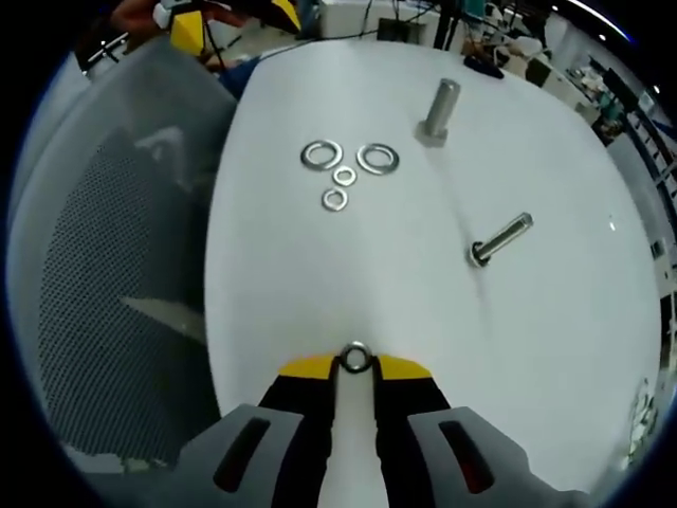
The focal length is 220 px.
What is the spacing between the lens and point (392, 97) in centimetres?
21.3

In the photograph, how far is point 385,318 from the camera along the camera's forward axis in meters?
0.131

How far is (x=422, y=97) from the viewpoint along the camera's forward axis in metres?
0.217

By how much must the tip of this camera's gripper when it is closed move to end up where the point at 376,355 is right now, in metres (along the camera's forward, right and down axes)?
(-0.003, 0.013, -0.005)

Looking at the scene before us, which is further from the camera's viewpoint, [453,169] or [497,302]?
[453,169]

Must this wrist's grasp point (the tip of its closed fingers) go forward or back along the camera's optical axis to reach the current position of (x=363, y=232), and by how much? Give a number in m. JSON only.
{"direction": "forward", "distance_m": 0.025}

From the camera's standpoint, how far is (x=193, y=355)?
0.122m

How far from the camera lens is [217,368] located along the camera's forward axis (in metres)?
0.117

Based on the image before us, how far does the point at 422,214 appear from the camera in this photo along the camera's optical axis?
156mm

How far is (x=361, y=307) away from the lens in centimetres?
13.3

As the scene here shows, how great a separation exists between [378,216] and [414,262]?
0.041 m

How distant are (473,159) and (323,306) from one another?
194 mm

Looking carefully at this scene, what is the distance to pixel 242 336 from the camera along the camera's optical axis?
4.95 inches

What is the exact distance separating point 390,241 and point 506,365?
0.416 ft

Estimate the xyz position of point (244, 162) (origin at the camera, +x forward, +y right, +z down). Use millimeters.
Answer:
(174, -91, -86)

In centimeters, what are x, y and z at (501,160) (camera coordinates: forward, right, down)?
(18.4, 17.0, -10.6)

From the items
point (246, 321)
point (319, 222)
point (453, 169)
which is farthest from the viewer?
point (453, 169)

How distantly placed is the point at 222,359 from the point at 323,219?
118mm

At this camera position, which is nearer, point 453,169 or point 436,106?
point 436,106

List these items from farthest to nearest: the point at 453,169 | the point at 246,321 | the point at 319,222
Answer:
the point at 453,169
the point at 319,222
the point at 246,321

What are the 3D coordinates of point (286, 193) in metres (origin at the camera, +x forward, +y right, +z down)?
(0.162, -0.046, -0.049)

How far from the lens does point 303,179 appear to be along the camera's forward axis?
166 mm

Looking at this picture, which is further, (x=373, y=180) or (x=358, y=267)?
(x=373, y=180)

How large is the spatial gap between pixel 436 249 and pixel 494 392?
11.5cm

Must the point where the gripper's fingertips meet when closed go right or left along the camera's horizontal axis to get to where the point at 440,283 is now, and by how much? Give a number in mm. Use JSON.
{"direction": "right", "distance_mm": 58}

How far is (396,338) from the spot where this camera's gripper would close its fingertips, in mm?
29

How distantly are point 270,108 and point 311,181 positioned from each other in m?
0.133
